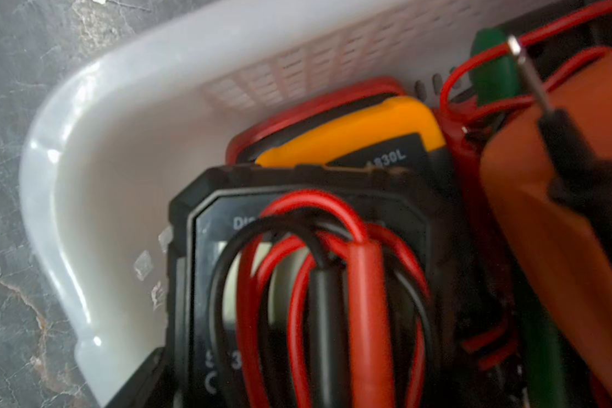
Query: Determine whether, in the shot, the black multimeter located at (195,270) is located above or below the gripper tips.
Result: Above.
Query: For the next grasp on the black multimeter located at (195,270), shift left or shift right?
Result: Left.
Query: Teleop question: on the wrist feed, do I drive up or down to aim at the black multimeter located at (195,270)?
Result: Up.
